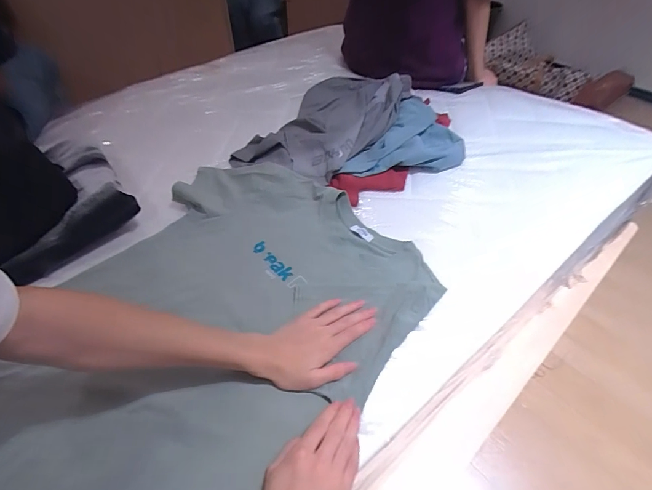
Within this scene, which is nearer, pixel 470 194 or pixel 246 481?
pixel 246 481

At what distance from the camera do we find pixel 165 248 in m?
0.583

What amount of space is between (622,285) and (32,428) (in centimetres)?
132.3

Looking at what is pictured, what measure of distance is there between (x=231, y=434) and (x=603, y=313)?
104.5 centimetres

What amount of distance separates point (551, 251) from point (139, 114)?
967 mm

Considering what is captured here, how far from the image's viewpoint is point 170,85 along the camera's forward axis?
0.949m

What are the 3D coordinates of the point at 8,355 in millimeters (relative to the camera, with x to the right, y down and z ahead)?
(-274, 95, 310)

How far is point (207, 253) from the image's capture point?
58.4 cm

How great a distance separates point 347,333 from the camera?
0.492 meters

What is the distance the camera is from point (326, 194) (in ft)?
2.089

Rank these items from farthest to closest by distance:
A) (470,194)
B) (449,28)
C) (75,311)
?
(449,28), (470,194), (75,311)

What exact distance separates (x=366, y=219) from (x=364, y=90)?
1.328 ft

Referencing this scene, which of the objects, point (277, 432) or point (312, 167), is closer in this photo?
point (277, 432)

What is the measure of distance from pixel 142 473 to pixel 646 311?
124.0cm

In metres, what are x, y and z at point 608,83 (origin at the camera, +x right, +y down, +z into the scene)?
(1.228, -0.702, 1.560)

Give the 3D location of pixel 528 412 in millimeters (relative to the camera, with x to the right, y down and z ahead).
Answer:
(492, 407, 872)

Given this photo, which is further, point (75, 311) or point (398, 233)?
point (398, 233)

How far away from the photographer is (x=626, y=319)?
3.218ft

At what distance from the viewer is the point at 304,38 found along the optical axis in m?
1.073

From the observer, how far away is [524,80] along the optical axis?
1.619 meters

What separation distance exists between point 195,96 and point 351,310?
0.747m

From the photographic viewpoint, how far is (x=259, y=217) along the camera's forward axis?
625mm

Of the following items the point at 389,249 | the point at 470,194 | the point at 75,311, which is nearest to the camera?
the point at 75,311
